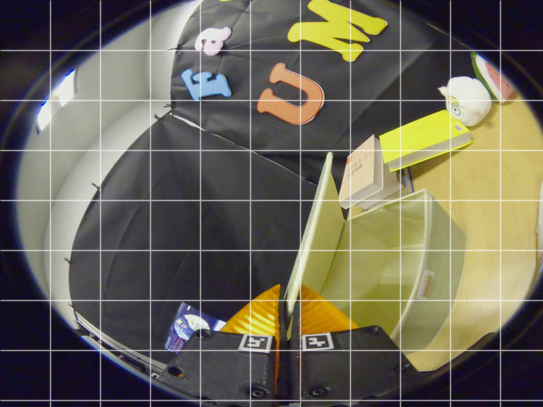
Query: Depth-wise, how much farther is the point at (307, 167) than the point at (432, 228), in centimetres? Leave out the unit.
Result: 88.4
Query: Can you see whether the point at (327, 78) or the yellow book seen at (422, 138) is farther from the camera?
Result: point at (327, 78)
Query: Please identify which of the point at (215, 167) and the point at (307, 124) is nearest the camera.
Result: point at (307, 124)
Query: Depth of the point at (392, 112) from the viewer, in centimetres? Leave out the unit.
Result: 52.4
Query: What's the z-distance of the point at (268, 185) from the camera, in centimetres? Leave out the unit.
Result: 104.7
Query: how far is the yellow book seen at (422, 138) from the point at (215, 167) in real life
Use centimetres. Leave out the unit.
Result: 102.8
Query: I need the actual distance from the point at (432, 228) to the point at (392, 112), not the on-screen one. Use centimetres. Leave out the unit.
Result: 65.7
